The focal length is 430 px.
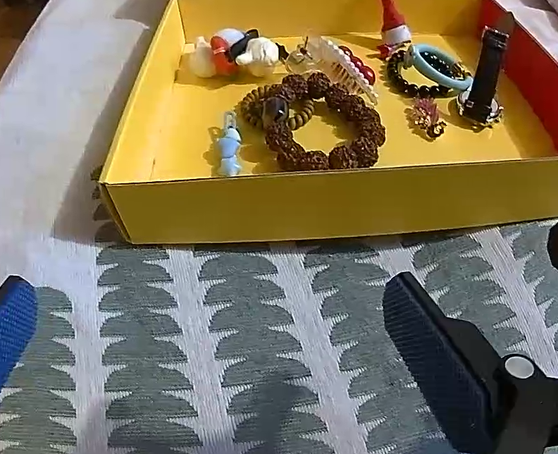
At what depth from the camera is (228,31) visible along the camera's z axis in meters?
0.354

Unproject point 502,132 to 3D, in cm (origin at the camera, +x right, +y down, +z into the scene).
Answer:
(17.8, -6.5, 30.5)

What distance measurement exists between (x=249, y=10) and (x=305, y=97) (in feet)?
0.447

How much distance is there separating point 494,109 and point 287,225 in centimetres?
19.9

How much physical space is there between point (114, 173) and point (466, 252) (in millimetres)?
216

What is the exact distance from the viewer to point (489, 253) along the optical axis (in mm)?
252

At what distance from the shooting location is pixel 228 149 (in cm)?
28.8

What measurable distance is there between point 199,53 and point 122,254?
0.188m

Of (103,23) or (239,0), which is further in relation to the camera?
(103,23)

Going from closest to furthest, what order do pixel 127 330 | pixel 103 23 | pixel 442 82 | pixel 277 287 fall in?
1. pixel 127 330
2. pixel 277 287
3. pixel 442 82
4. pixel 103 23

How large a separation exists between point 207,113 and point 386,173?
17.0 cm

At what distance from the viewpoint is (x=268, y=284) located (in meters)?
0.255

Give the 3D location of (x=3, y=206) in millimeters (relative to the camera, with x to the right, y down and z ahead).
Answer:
(-203, -10, 277)

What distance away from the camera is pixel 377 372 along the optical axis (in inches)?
8.89

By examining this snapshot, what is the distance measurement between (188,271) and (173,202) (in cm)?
4.8

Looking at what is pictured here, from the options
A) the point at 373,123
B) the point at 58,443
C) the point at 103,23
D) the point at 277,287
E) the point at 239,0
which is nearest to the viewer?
the point at 58,443

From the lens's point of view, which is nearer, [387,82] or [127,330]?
[127,330]

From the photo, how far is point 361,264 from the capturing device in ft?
0.860

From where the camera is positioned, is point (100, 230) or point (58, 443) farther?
point (100, 230)

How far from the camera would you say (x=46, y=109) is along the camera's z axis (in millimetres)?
335

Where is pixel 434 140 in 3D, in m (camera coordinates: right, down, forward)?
(0.115, -0.058, 0.300)

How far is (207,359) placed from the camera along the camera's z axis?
0.746 ft

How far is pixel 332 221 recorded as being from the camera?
24.4 cm
